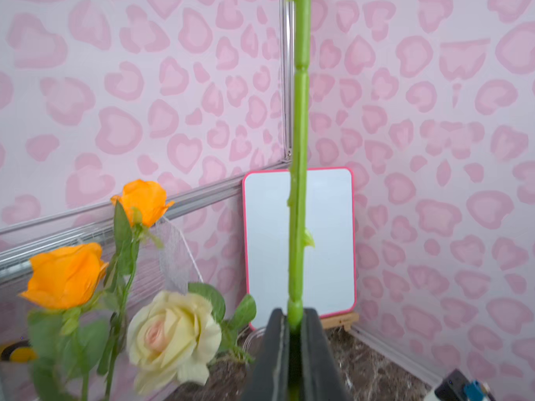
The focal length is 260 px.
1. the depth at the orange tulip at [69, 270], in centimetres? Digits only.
25.2
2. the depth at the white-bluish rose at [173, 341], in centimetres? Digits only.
24.5
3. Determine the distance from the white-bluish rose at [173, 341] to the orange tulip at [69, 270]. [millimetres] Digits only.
120
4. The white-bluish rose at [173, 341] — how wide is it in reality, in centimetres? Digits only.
9.1
